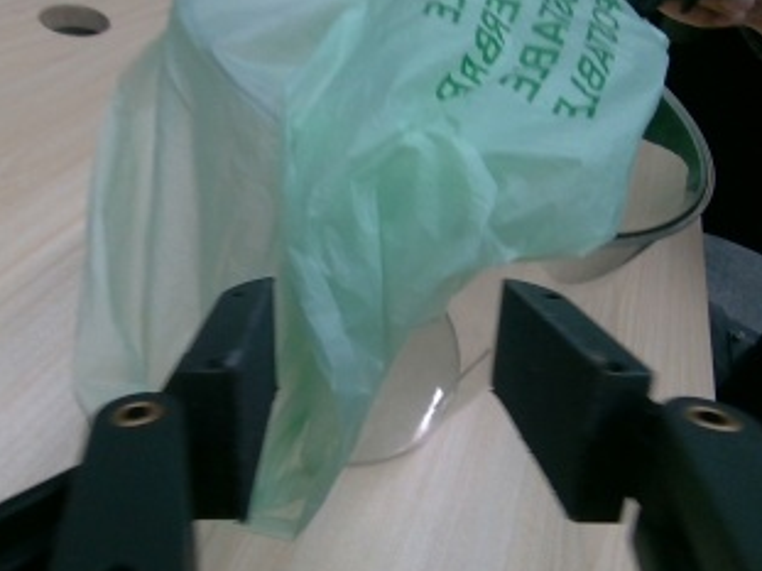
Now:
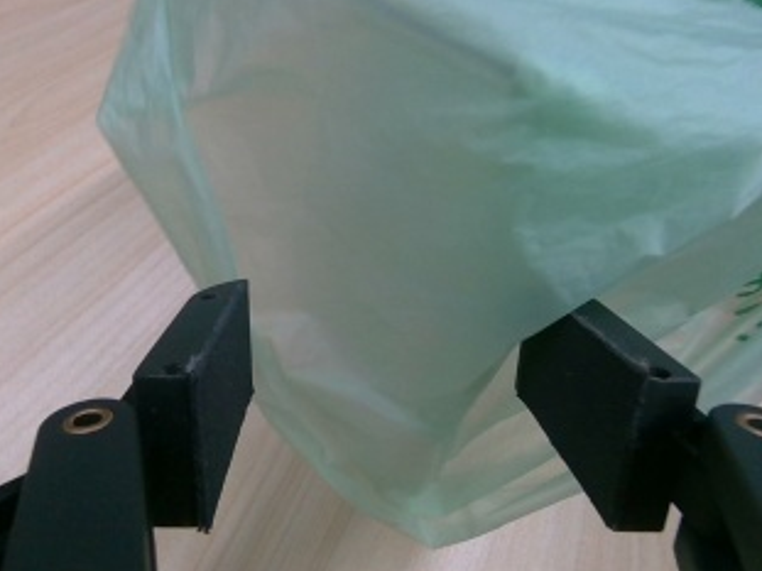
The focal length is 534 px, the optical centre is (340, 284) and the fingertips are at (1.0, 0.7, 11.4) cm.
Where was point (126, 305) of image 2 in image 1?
[107, 341]
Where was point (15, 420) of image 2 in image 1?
[10, 446]
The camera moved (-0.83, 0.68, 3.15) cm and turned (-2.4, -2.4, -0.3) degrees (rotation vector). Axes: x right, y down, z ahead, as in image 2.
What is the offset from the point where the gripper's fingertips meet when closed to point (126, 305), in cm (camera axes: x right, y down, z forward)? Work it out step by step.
In image 1: (107, 341)
Lens distortion: small
Corrected for the turn = (107, 341) rotated by (2.4, 2.4, 0.3) degrees = (134, 317)
Shift in y = 317 - 305 = 12 px
Pixels from centre = 317 - 284 = 33 px
Depth = (focal length * move down - pixels from centre * move ahead) / shift = (534 * 0.68 - 33 * 3.15) / 12 = (363.12 - 103.95) / 12 = 259.17 / 12 = 21.6 cm
Right of the camera = (x - centre x) * depth / focal length = (126 - 340) * 21.6 / 534 = -8.7 cm
Down from the camera = (y - centre y) * depth / focal length = (305 - 284) * 21.6 / 534 = 0.8 cm
Offset = (right, down, depth) - fingertips = (-8.7, 0.8, 21.6) - (1.0, 0.7, 11.4) = (-9.7, 0.1, 10.2) cm
Is that point where the fingertips would close? no
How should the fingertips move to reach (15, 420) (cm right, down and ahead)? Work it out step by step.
In image 1: (10, 446)
Lens distortion: small
Corrected for the turn = (10, 446) rotated by (2.4, 2.4, 0.3) degrees = (43, 417)
Shift in x = 43 - 15 = 28 px
Pixels from centre = 43 - 340 = -297 px
Depth = (focal length * move right - pixels from centre * move ahead) / shift = (534 * (-0.83) - (-297) * 3.15) / 28 = (-443.22 - (-935.55)) / 28 = 492.33 / 28 = 17.6 cm
Right of the camera = (x - centre x) * depth / focal length = (15 - 340) * 17.6 / 534 = -10.7 cm
Down from the camera = (y - centre y) * depth / focal length = (420 - 284) * 17.6 / 534 = 4.5 cm
Offset = (right, down, depth) - fingertips = (-10.7, 4.5, 17.6) - (1.0, 0.7, 11.4) = (-11.7, 3.8, 6.2) cm
Is that point where the fingertips would close? no
